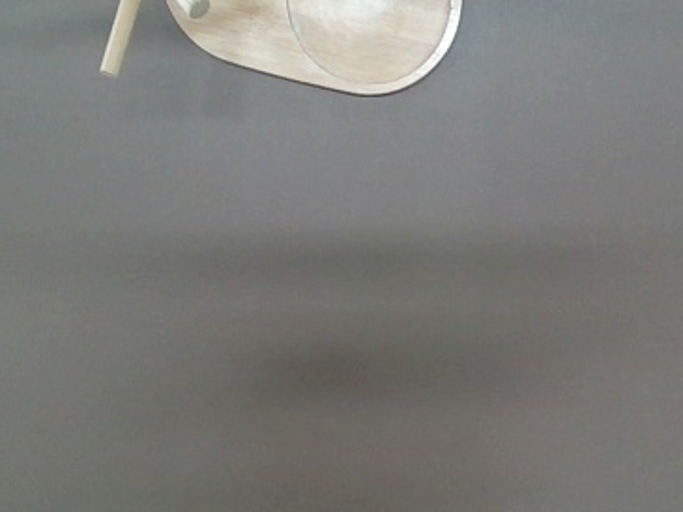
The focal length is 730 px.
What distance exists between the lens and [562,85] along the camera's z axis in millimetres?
545

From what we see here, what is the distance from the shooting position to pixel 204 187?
1.900 feet

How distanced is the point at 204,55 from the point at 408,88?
0.15 meters

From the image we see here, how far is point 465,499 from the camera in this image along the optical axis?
24.48 inches

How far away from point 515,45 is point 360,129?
0.439 ft

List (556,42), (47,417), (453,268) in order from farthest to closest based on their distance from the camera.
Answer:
(47,417)
(453,268)
(556,42)

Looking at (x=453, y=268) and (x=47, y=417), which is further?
(x=47, y=417)

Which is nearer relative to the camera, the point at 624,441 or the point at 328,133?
the point at 328,133

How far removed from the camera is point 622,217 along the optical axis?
1.848ft

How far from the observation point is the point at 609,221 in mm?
565

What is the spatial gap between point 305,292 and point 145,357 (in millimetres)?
144

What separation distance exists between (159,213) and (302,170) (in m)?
0.12

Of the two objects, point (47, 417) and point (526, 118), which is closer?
point (526, 118)

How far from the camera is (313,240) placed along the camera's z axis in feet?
1.91

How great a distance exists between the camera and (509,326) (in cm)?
58.7

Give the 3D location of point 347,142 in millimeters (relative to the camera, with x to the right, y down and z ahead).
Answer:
(5, -87, 565)

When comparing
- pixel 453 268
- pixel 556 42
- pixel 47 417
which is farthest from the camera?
pixel 47 417

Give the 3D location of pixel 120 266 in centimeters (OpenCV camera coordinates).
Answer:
(-17.4, 0.9, 59.6)

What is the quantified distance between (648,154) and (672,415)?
227mm

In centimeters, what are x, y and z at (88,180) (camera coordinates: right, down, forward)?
(-19.3, -5.8, 58.3)

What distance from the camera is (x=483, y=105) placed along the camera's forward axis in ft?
1.81

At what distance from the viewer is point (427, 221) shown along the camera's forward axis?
1.882ft
